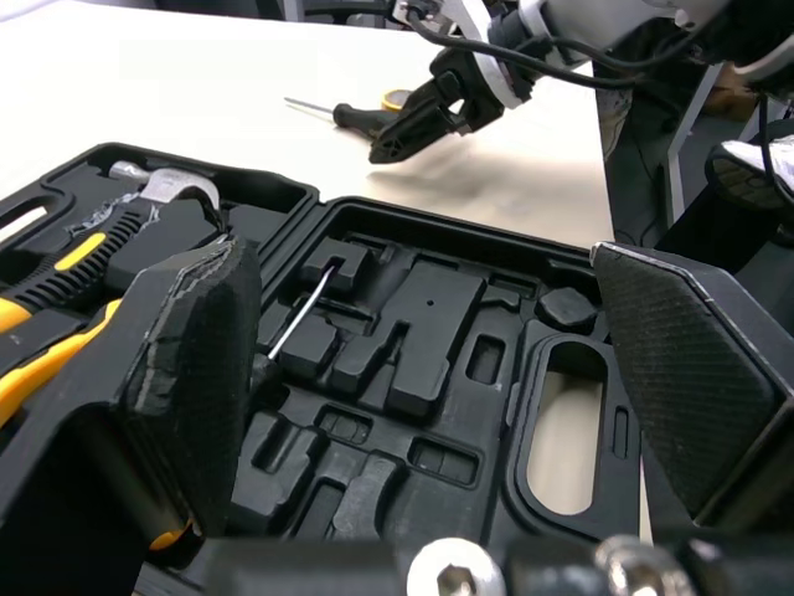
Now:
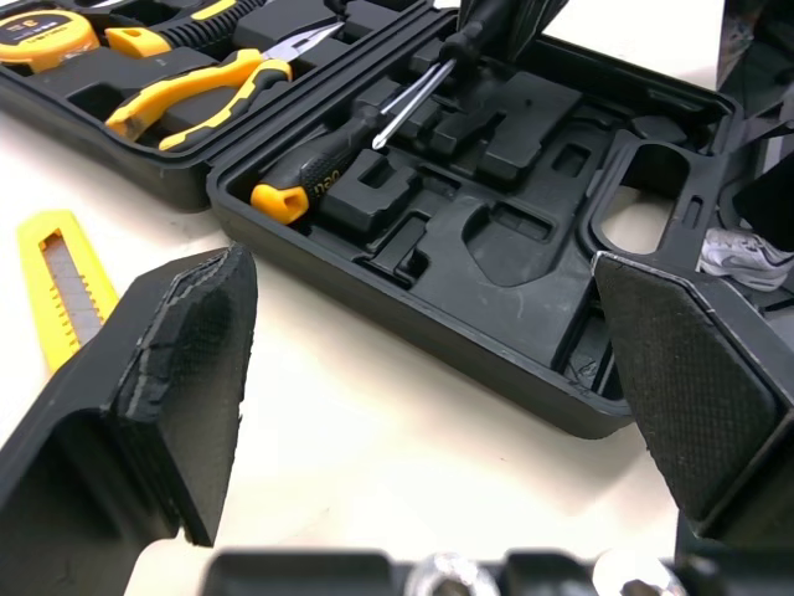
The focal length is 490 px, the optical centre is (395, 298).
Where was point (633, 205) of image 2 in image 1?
[560, 396]
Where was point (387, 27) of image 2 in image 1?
[275, 236]
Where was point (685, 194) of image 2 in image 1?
[609, 399]
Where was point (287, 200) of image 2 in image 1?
hidden
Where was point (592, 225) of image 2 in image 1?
[518, 479]
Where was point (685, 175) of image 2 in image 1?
[605, 366]
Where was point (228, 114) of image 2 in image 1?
hidden
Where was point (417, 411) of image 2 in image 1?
out of view
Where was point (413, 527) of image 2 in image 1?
out of view
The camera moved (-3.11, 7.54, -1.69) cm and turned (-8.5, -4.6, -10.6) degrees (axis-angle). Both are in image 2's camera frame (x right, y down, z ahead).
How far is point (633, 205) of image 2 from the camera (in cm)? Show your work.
Same point in image 1: (560, 396)
Lens distortion: small
Corrected for the turn = (560, 396) rotated by (8.5, 4.6, 10.6) degrees = (586, 356)
Shift in y = 356 − 205 = 151 px
Pixels from centre = 356 − 298 = 58 px
Depth = (focal length × move down − pixels from centre × move ahead) ÷ shift = (490 × 7.54 − 58 × (-1.69)) ÷ 151 = (3694.6 − (-98.02)) ÷ 151 = 3792.62 ÷ 151 = 25.1 cm
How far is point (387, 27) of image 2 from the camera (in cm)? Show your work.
Same point in image 1: (275, 236)
Lens distortion: small
Corrected for the turn = (275, 236) rotated by (8.5, 4.6, 10.6) degrees = (333, 144)
Shift in y = 144 − 27 = 117 px
Pixels from centre = 144 − 298 = -154 px
Depth = (focal length × move down − pixels from centre × move ahead) ÷ shift = (490 × 7.54 − (-154) × (-1.69)) ÷ 117 = (3694.6 − 260.26) ÷ 117 = 3434.34 ÷ 117 = 29.4 cm
